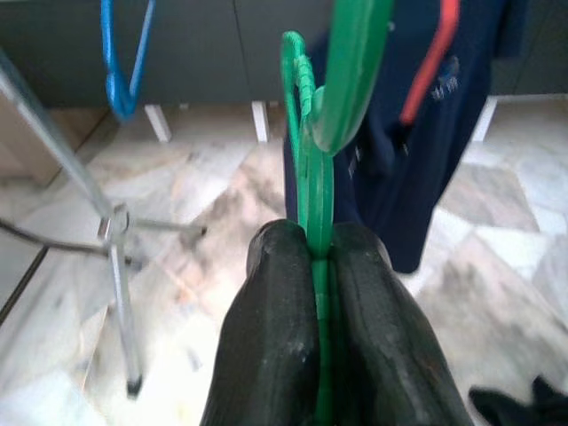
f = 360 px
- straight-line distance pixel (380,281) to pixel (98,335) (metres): 0.965
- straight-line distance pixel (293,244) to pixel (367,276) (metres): 0.018
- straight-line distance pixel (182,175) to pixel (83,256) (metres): 0.396
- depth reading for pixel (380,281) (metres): 0.066
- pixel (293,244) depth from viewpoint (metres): 0.077
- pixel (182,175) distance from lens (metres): 1.225
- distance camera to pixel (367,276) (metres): 0.067
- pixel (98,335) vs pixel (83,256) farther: pixel (83,256)
